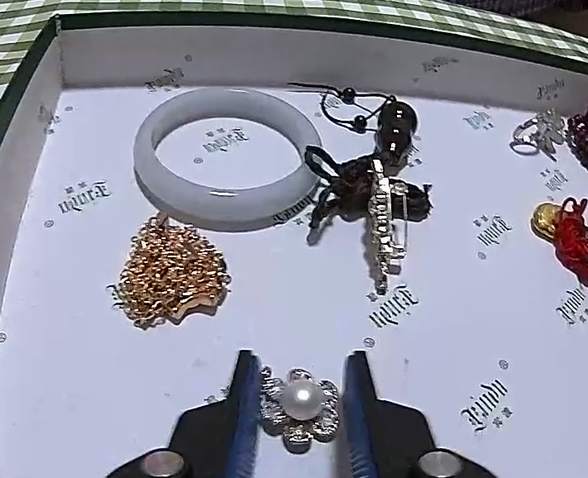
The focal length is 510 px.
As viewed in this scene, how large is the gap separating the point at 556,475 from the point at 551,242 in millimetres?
96

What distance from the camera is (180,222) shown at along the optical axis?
0.165 meters

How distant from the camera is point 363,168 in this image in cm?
17.8

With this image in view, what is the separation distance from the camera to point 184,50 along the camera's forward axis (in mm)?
206

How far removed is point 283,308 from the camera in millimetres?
149

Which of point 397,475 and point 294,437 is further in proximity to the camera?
point 294,437

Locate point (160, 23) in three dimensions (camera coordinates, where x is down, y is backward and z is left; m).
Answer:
(-0.091, -0.196, 0.057)

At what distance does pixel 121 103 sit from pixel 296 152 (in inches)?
3.07

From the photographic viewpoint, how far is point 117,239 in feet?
0.513

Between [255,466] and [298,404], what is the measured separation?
0.019m

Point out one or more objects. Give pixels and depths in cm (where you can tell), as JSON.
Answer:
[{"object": "clear hair clip", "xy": [386, 222]}, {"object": "shallow white box", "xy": [18, 222], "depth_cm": 15.2}, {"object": "white bangle", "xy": [225, 160]}, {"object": "pearl flower brooch", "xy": [301, 401], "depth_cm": 12.5}]

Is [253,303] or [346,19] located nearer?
[253,303]

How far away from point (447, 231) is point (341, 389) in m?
0.077

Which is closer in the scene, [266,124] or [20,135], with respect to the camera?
[20,135]

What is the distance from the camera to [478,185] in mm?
202

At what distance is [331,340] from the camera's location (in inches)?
5.70

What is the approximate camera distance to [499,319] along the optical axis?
15.9 centimetres

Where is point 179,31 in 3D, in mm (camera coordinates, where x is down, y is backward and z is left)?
(-87, -200, 49)
